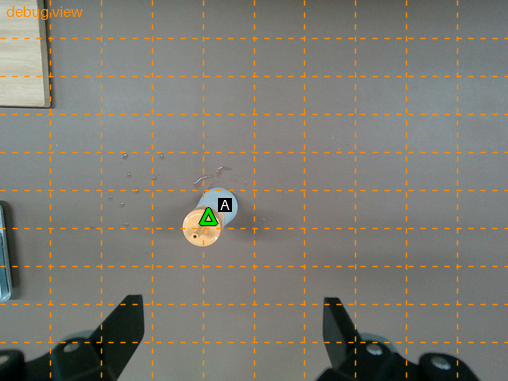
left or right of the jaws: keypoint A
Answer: Left, as far as I can tell.
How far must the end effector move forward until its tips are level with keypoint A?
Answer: About 25.9 cm, forward only.
